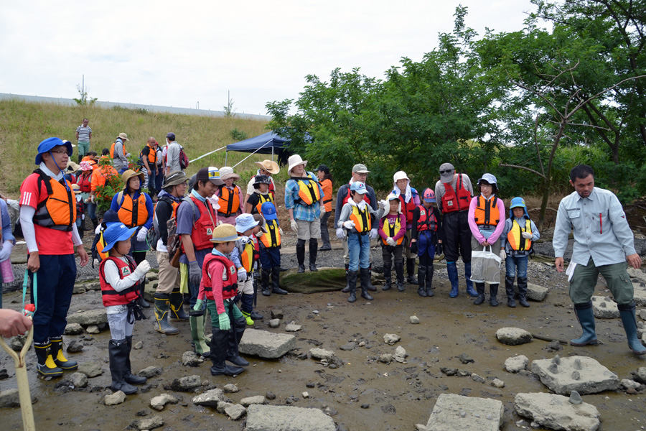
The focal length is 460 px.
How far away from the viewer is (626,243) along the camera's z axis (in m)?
5.32

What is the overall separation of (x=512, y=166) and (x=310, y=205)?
215 inches

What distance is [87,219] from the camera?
14570mm

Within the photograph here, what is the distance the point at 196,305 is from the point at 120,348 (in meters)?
0.87

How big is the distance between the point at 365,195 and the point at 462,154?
3.86m

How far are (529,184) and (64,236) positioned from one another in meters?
10.3

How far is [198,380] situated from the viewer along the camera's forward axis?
15.0ft

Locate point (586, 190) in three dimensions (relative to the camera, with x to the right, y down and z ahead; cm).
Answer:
(310, -29, 545)

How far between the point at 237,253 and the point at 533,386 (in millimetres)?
3492

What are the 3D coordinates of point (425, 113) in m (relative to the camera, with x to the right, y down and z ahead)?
(2.44, -2.44, 11.06)

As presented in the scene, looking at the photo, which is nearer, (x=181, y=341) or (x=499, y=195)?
(x=181, y=341)

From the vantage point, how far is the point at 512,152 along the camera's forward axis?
1140 centimetres

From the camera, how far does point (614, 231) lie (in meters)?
5.40

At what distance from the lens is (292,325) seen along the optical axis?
627 cm

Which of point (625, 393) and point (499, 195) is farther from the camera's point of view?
point (499, 195)

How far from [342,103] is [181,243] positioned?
34.3 feet

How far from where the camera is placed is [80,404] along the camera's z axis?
13.9 ft

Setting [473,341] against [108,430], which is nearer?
[108,430]

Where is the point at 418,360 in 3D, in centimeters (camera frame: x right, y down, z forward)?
(108, 164, 525)

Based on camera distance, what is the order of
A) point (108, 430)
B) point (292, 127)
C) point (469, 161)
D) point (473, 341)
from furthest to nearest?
point (292, 127) → point (469, 161) → point (473, 341) → point (108, 430)

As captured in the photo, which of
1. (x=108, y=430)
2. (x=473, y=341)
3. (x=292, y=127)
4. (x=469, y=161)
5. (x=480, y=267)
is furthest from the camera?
(x=292, y=127)

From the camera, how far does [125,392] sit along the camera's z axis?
4.39 metres

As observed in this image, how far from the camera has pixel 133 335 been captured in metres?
6.05
